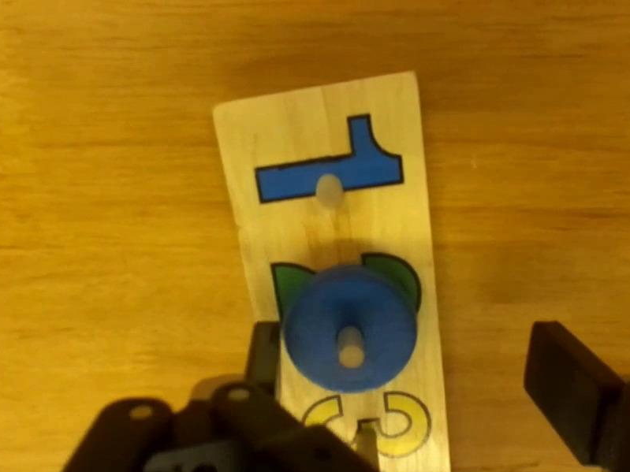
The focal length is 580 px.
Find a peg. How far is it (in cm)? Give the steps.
Pixel: (351, 348)
Endpoints: (348, 325), (352, 368)
Apparent size = √((352 − 348)² + (368 − 325)²) = 43 px
Actual size ≈ 1.2 cm
Distance = focal length × actual size / apparent size = 580 × 1.2 / 43 = 16.2 cm
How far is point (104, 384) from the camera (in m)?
0.195
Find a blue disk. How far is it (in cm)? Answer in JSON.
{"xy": [319, 335], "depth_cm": 16.2}
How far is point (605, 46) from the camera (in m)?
0.153
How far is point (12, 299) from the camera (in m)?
0.184
